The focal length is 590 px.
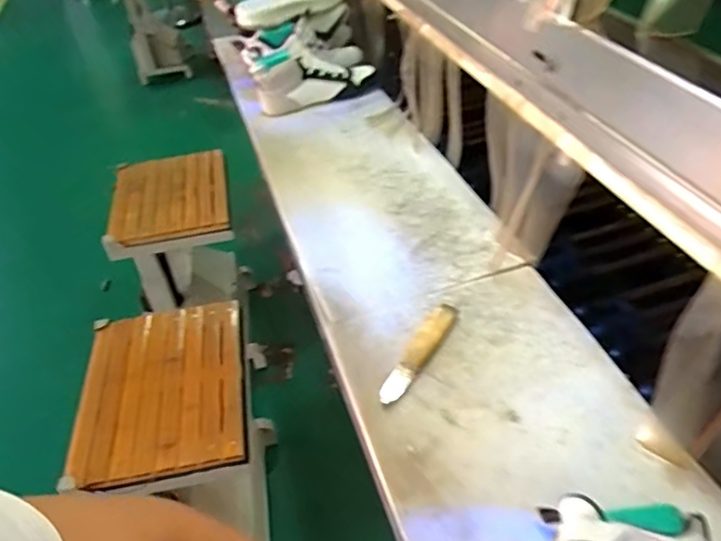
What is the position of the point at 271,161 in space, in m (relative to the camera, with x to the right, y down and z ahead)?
(-0.175, -0.214, 1.165)

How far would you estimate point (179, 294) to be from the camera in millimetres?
1607

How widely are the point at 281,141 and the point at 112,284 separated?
21.96 inches

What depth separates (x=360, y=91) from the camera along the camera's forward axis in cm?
129.5

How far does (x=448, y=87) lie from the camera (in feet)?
3.297

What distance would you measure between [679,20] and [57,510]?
2.081 ft

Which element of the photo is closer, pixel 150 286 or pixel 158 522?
pixel 158 522

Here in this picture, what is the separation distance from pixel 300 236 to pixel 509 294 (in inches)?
12.85

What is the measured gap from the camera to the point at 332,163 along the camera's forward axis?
108.5cm

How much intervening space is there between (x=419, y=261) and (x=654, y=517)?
44.8 centimetres

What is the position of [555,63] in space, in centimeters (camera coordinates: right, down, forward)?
(22.0, -23.4, 66.9)

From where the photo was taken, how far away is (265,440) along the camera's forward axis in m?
1.512

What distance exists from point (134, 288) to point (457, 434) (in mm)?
1051

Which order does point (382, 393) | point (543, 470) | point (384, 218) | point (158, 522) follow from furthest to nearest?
point (384, 218), point (382, 393), point (543, 470), point (158, 522)

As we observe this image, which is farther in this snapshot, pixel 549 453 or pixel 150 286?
pixel 150 286

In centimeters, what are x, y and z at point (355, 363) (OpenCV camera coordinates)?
(-0.6, 11.1, 71.2)

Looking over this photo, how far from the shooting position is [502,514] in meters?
0.560

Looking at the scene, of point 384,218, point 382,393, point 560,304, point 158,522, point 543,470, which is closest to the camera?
point 158,522

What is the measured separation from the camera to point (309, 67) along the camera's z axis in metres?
1.195

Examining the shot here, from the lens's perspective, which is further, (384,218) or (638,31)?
(384,218)

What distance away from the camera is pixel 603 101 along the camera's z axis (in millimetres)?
639

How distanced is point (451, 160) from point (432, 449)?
0.573 m

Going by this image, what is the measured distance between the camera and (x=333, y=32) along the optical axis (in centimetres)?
135.8
